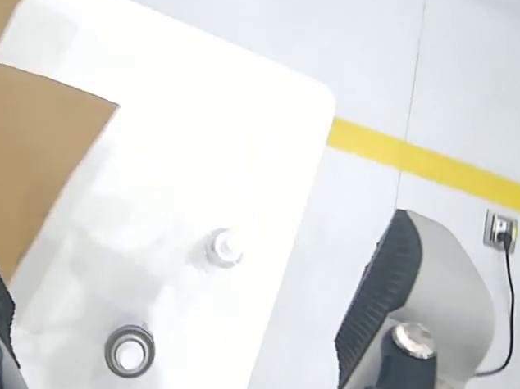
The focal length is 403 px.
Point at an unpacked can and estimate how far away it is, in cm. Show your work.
Position in the image: (130, 349)
Opposite edges: (129, 325), (129, 377)
Span in the image = 377 - 325 = 52 px
Real span ≈ 5.2 cm
Depth = focal length · real span / span in the image = 403 · 5.2 / 52 = 40.3 cm
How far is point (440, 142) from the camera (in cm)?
123.5
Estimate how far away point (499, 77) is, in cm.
132.0
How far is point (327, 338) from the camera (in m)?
1.011
